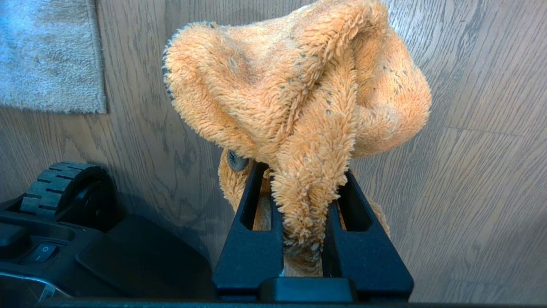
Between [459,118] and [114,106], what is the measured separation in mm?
522

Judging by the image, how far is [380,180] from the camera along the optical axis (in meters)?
0.444

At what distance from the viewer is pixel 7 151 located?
1.579 feet

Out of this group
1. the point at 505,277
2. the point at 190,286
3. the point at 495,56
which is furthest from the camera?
the point at 505,277

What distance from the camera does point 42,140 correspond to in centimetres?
46.6

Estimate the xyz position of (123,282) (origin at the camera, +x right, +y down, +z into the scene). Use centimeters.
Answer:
(-18.1, 15.3, 32.6)

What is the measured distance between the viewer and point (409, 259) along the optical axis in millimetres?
528

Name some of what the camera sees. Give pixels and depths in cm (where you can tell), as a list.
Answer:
- floor (478, 180): 44.2 cm
- orange fuzzy cloth (299, 85)

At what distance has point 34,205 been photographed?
14.65 inches

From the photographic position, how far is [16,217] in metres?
0.318

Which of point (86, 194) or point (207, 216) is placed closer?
point (86, 194)

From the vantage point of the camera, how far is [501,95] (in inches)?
14.97

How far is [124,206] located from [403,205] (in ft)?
1.655

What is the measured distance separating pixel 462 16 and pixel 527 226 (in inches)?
15.38

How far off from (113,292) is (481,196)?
558 millimetres

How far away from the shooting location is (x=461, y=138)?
0.409 metres

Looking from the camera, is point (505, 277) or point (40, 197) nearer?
point (40, 197)

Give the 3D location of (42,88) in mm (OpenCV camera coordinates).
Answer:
(-340, -97, 398)
